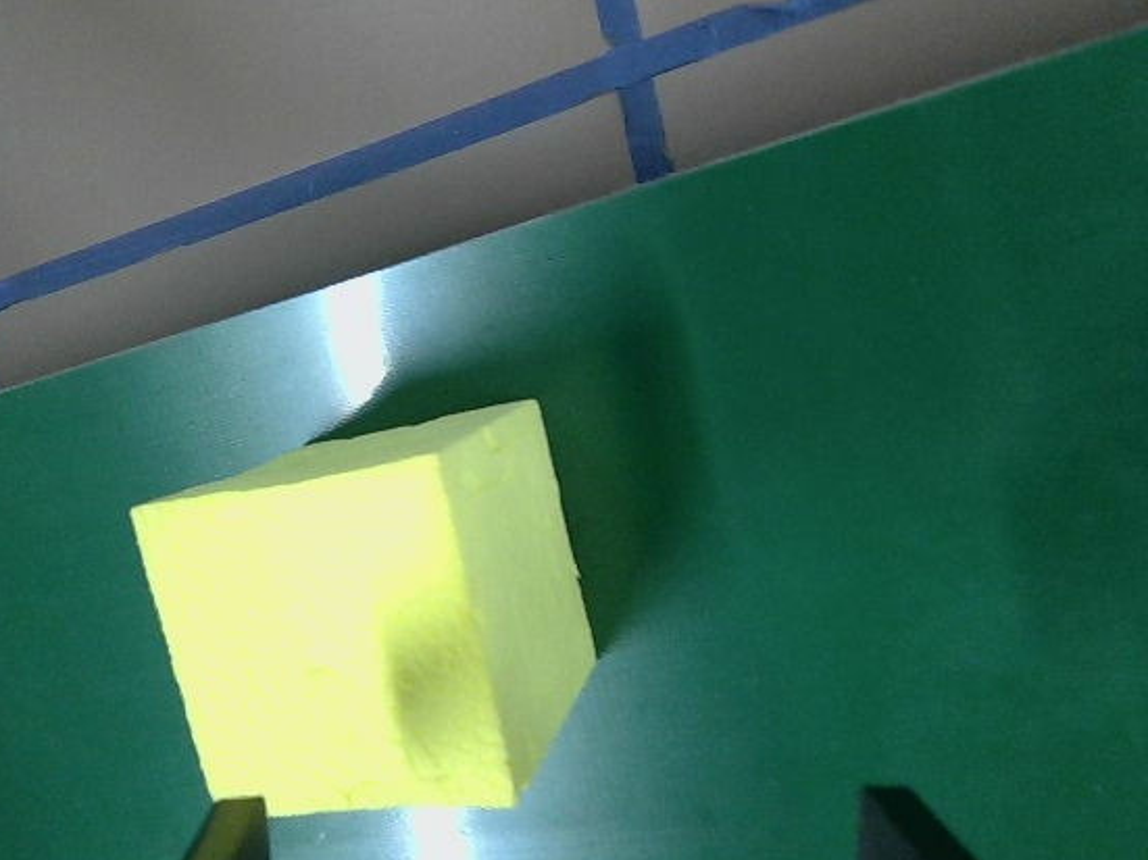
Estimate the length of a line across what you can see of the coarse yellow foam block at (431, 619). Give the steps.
Physical size ~ 8.0 cm
Edges: (178, 677), (577, 587)
Apparent size = sqrt((577 - 178)**2 + (677 - 587)**2) = 409 px
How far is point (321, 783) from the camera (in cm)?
16.2
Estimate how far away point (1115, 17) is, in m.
0.218
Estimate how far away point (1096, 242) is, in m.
0.168
